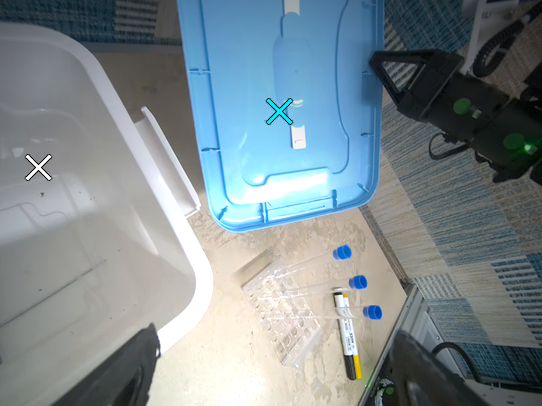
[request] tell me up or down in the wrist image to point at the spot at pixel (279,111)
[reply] up
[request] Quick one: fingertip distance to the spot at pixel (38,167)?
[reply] 0.336 metres
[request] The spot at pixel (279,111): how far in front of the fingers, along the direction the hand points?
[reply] 0.247 metres
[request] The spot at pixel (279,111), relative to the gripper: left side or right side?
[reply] right
